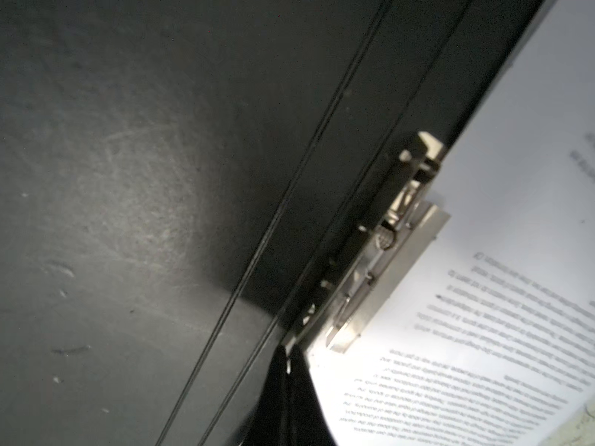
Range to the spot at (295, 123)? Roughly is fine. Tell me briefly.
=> The depth is 3 inches.
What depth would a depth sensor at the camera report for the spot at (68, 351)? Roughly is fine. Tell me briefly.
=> About 4 inches from the camera.
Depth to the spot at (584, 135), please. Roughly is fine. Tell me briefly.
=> Approximately 3 inches.
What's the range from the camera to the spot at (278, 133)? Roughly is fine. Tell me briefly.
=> Its depth is about 3 inches.
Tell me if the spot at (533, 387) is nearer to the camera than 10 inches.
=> yes
